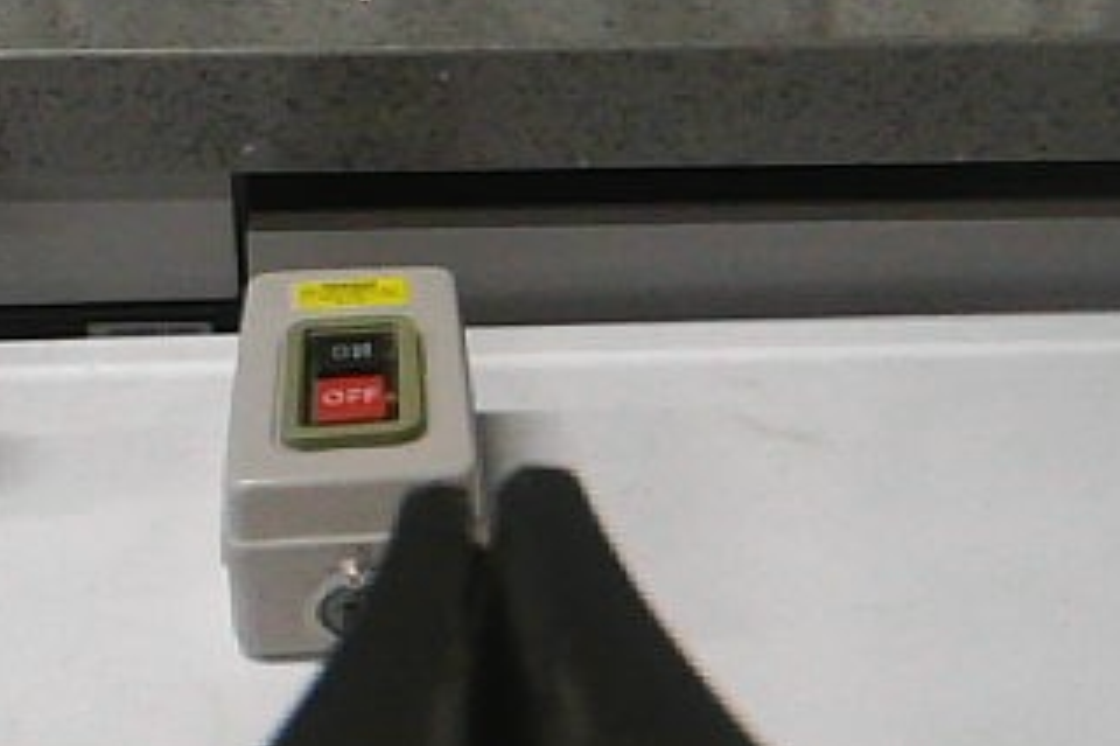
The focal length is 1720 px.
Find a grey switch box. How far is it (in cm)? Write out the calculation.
Pixel: (351, 397)
Opposite edges: (225, 462), (477, 462)
Size in the image = 477 - 225 = 252 px
Physical size ~ 5.7 cm
Distance = focal length * physical size / size in the image = 1720 * 5.7 / 252 = 38.9 cm
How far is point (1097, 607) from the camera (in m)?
0.42
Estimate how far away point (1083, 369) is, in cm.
52.4
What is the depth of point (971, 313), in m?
0.56
